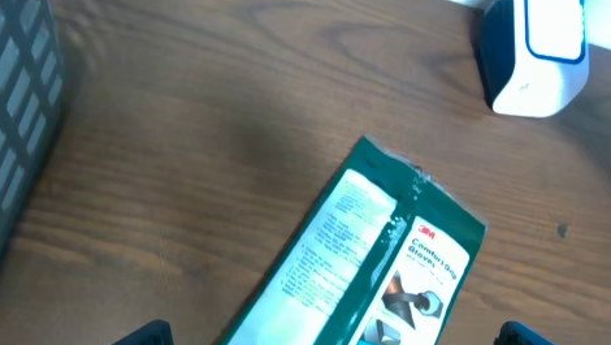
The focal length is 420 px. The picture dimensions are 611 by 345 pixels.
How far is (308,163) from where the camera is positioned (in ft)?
1.199

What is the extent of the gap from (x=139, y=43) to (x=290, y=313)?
262 millimetres

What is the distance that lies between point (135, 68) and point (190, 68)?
1.74 inches

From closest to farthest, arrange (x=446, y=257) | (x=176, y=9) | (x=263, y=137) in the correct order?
(x=446, y=257), (x=263, y=137), (x=176, y=9)

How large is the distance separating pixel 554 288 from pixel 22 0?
43.9cm

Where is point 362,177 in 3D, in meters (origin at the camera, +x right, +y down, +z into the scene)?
(0.049, 0.005, 0.358)

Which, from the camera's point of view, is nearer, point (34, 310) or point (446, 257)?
point (34, 310)

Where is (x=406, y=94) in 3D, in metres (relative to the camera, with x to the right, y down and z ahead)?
(0.102, -0.078, 0.425)

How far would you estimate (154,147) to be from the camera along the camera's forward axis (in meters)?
0.341

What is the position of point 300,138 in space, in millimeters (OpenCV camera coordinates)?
(-3, -29, 375)

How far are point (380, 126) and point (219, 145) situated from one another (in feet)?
0.493

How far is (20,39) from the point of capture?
22.4cm

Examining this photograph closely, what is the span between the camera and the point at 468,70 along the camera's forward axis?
460 mm

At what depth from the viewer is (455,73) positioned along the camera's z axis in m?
0.454

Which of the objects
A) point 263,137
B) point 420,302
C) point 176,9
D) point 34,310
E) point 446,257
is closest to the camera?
point 34,310

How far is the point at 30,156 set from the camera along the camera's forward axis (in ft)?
0.893

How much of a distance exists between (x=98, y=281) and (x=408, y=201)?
24.3 centimetres

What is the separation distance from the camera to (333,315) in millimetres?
298

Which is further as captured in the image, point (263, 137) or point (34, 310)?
point (263, 137)

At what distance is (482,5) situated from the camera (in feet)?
1.663

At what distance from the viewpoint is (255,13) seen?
42.4 cm

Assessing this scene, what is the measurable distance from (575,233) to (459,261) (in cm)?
15.1

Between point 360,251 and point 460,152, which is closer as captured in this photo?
point 360,251
